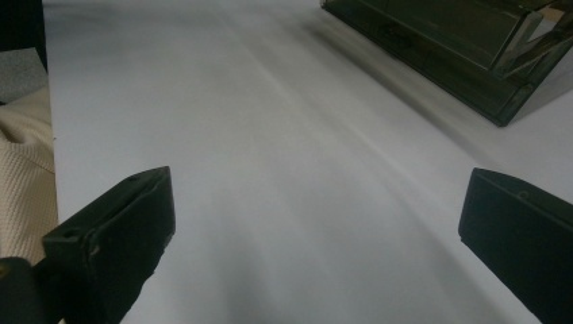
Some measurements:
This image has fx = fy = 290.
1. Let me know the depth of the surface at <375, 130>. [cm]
21.2 centimetres.
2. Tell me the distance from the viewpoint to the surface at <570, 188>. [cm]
18.2 centimetres.
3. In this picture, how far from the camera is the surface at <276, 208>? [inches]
6.8 inches.
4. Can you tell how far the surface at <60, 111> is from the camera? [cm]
22.1 centimetres.
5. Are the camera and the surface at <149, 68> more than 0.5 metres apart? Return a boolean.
False
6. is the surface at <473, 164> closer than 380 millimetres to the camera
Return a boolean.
True
